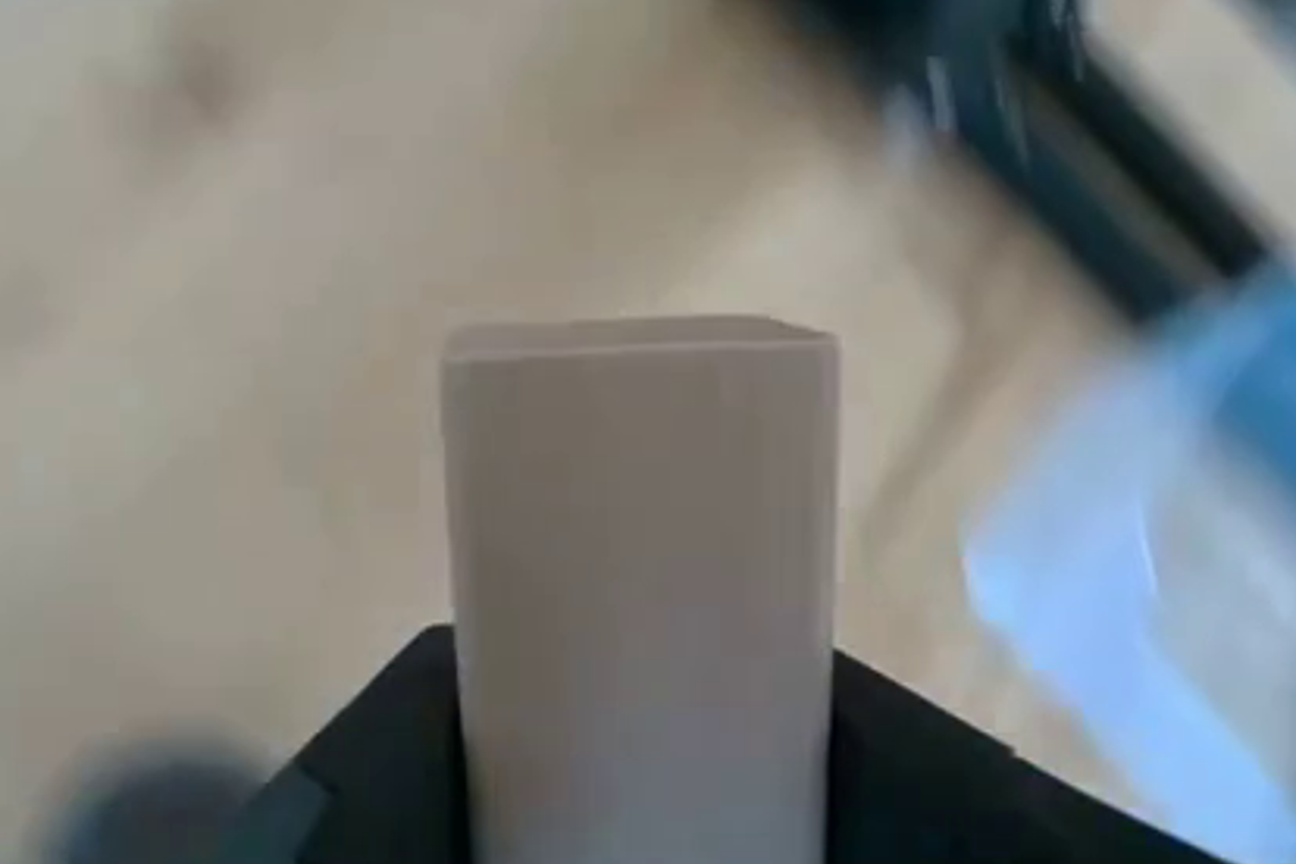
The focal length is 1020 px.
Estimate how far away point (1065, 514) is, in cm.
33.6
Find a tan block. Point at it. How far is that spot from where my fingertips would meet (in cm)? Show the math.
Where the fingertips would meet: at (617, 686), depth ≈ 10.9 cm
Tan block: at (640, 552), depth ≈ 8.1 cm
Ahead = object depth − fingertip depth = 8.1 − 10.9 = -2.8 cm
Right of the fingertips ≈ -0.1 cm
Down from the fingertips ≈ -1.5 cm
Straight-line distance = √(ahead² + right² + down²) = √((-2.8)² + (-0.1)² + (-1.5)²) = 3.2 cm
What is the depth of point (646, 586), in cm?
8.1
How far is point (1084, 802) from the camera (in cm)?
6.9
